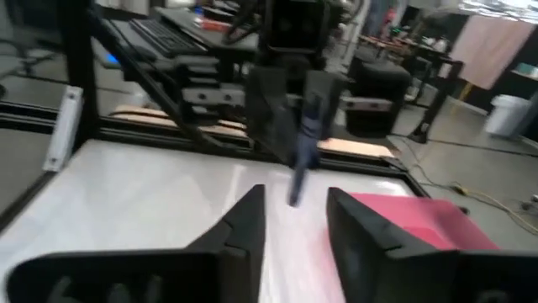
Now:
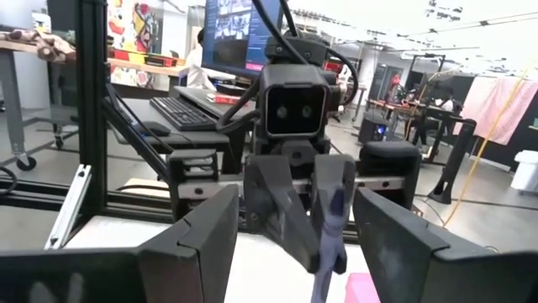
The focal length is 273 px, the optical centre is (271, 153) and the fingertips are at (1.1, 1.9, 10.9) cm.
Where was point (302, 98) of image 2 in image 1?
[304, 12]
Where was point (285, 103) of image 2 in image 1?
[289, 16]
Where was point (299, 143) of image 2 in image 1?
[297, 58]
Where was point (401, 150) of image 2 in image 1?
[393, 72]
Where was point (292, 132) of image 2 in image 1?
[291, 47]
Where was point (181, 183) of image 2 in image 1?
[186, 87]
